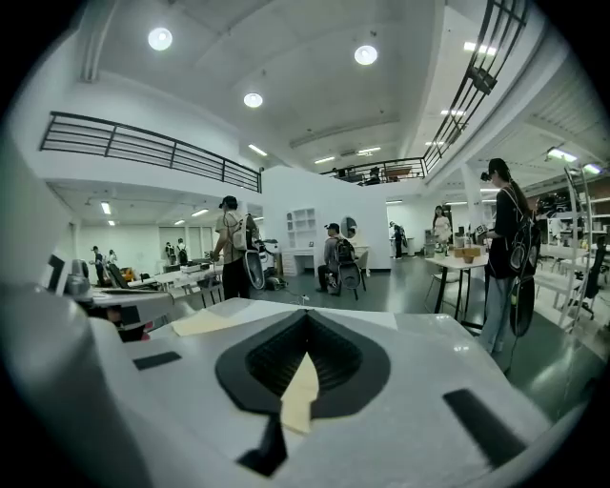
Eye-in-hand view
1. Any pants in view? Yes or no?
yes
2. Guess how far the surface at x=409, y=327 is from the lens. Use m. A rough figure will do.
0.4
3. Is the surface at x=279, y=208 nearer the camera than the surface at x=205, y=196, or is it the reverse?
surface at x=205, y=196
